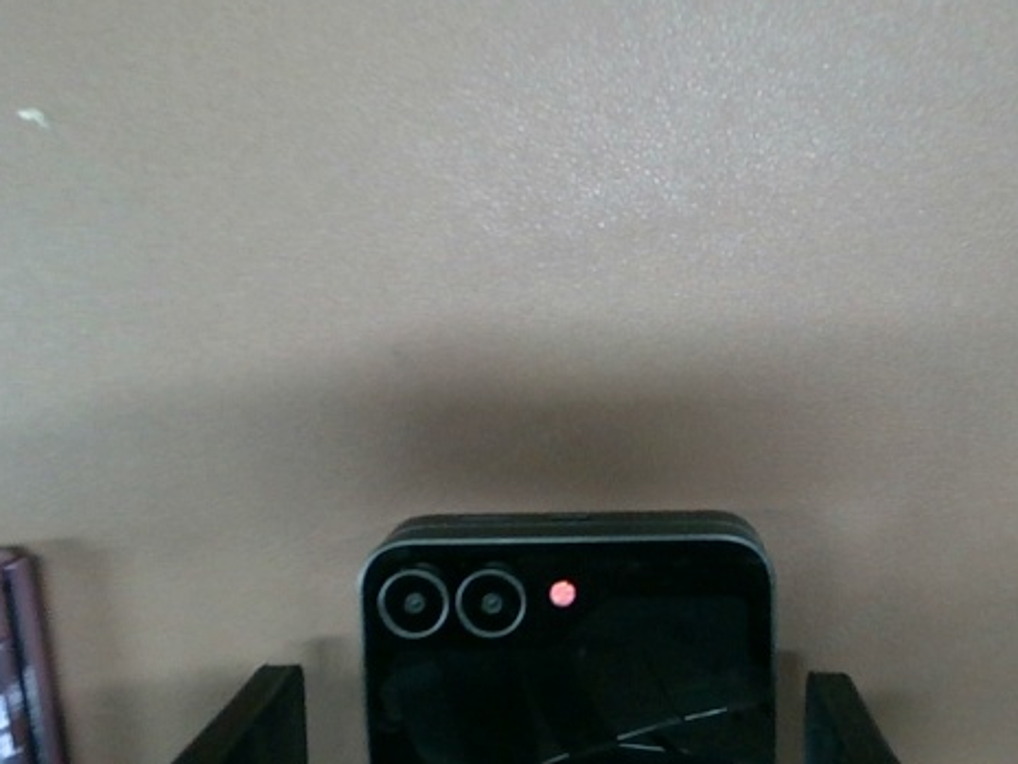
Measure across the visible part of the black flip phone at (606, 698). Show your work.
Real size ≈ 7.0 cm
Edge pixels: (366, 698), (773, 698)
Size in the image = 773 - 366 = 407 px
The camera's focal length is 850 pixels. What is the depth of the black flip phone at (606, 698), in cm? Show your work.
Distance from the camera = focal length × real size / size in the image = 850 × 7.0 / 407 = 14.6 cm
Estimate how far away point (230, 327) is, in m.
0.154
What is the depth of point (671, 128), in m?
0.150
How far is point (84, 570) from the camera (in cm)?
15.9
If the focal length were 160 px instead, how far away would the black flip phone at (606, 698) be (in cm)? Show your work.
Distance from the camera = focal length × real size / size in the image = 160 × 7.0 / 407 = 2.8 cm
